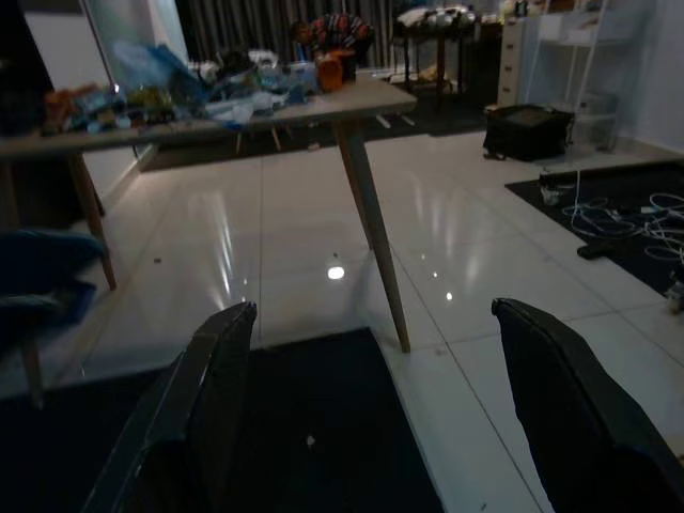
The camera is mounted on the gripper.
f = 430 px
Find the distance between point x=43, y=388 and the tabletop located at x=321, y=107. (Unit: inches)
~43.5 inches.

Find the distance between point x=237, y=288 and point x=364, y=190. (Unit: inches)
~29.6 inches.

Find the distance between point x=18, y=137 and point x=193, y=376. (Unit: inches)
~49.9 inches.

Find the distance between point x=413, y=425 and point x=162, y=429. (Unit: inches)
~40.6 inches.

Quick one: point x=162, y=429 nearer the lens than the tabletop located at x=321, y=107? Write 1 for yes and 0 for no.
1

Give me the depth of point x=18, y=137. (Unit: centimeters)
~105.2 centimeters.

